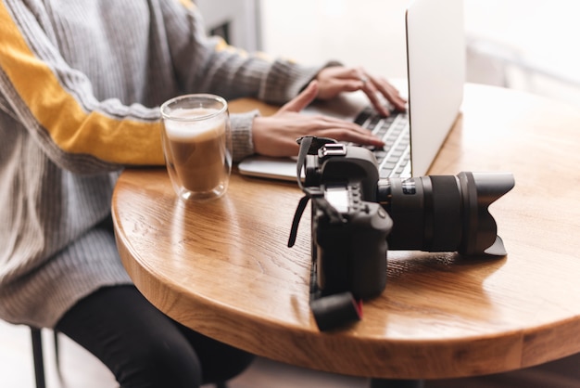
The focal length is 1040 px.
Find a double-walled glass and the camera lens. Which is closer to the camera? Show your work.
Double-walled glass: at (197, 146), depth ≈ 133.5 cm
Camera lens: at (443, 211), depth ≈ 116.4 cm
Compare the depths: 116.4 < 133.5
Closer: camera lens
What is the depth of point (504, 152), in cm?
145.5
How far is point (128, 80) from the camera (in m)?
1.693
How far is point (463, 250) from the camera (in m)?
1.192
